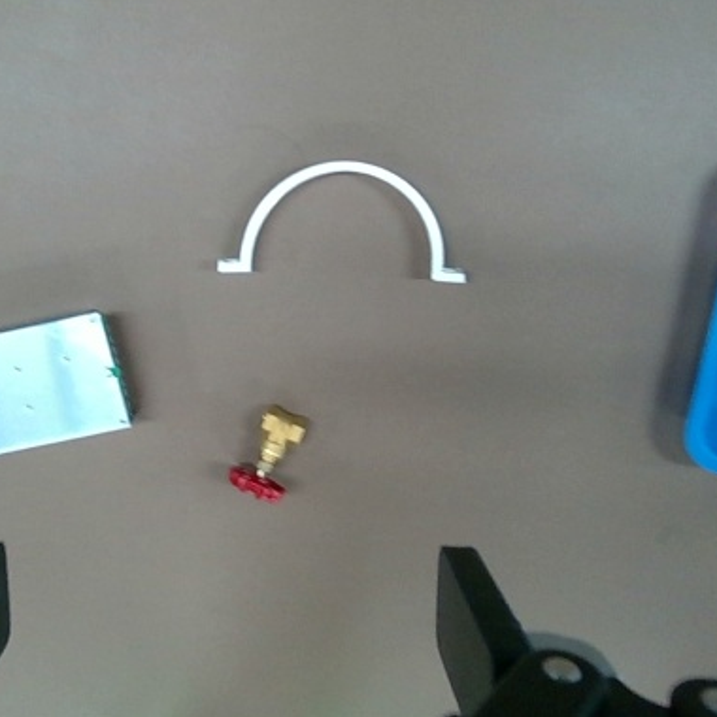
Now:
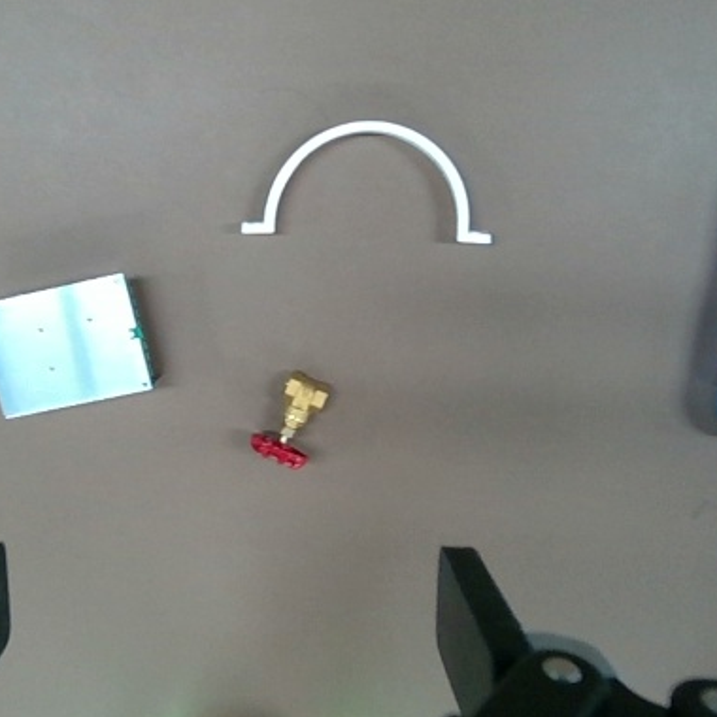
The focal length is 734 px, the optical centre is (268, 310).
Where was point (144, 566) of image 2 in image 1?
[124, 596]
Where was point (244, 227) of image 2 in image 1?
[220, 265]
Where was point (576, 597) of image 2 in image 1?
[546, 619]
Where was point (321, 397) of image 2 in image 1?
[298, 431]
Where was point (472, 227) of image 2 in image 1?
[446, 265]
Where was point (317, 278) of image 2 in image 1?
[294, 314]
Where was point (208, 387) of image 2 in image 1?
[186, 421]
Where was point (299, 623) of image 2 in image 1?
[277, 648]
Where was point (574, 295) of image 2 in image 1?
[546, 330]
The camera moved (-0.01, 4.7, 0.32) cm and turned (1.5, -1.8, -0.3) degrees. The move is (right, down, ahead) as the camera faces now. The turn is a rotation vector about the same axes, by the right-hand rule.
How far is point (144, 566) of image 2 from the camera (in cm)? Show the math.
Same point in image 1: (124, 596)
Lens distortion: small
Without the rotation = (124, 596) rotated by (-1.5, 1.8, 0.3) degrees = (145, 616)
Parallax in y = 616 − 566 = 50 px
Pixels from centre = 616 − 310 = 306 px
Depth = (focal length × move down − pixels from centre × move ahead) / parallax = (734 × 4.7 − 306 × 0.32) / 50 = (3449.8 − 97.92) / 50 = 3351.88 / 50 = 67.0 cm
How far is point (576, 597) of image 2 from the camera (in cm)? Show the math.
Same point in image 1: (546, 619)
Lens distortion: small
Without the rotation = (546, 619) rotated by (-1.5, 1.8, 0.3) degrees = (574, 648)
Parallax in y = 648 − 597 = 51 px
Pixels from centre = 648 − 310 = 338 px
Depth = (focal length × move down − pixels from centre × move ahead) / parallax = (734 × 4.7 − 338 × 0.32) / 51 = (3449.8 − 108.16) / 51 = 3341.64 / 51 = 65.5 cm
